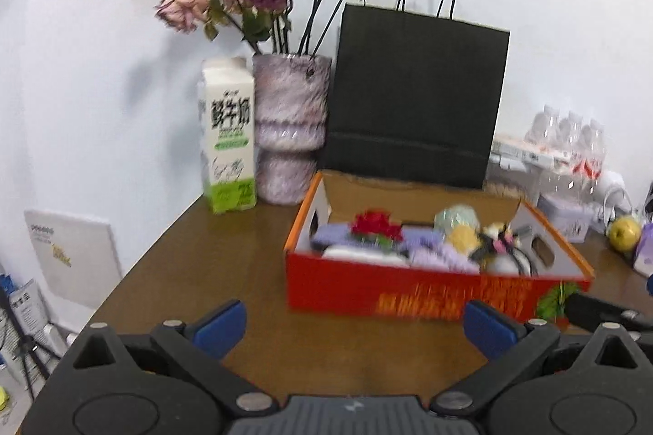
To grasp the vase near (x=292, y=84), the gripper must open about 106mm.
